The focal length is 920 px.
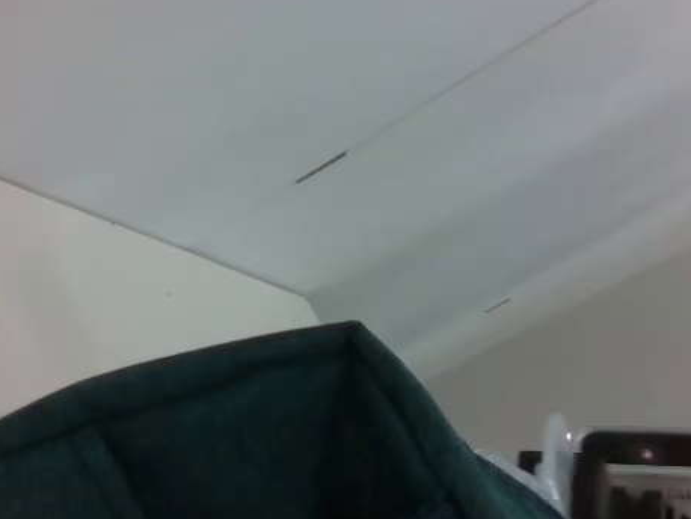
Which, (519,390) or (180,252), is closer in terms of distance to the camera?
(180,252)

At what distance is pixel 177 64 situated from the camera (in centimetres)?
47.0

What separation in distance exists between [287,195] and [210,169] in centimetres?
9.6

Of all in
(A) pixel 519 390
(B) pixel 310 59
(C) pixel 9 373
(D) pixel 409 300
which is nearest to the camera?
(C) pixel 9 373

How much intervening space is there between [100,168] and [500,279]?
2.308 ft

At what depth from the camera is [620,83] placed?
0.727 m

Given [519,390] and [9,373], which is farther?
[519,390]

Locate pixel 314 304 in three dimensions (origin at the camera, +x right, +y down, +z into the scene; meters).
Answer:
(-0.032, 0.046, 0.947)

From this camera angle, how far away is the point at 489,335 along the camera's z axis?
143.2 centimetres

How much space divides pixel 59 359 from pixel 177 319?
0.162 metres

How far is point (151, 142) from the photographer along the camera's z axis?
529 mm

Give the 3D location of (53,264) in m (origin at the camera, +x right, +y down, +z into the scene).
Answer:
(-0.163, 0.003, 0.507)

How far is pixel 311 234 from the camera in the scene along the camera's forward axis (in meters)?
0.766

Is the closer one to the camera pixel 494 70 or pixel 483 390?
pixel 494 70

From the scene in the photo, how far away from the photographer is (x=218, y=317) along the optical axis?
0.687 metres

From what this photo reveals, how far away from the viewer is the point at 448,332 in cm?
130.3

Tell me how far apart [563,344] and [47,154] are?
1.129m

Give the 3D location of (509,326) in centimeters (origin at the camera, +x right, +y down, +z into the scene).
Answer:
(25.2, 10.4, 143.6)

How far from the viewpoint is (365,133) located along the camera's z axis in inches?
24.72

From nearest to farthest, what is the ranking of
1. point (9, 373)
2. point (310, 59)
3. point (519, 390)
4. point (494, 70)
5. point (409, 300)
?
point (9, 373) < point (310, 59) < point (494, 70) < point (409, 300) < point (519, 390)

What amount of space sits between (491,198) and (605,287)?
2.165ft

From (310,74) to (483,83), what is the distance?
152mm

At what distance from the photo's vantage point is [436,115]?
0.647m
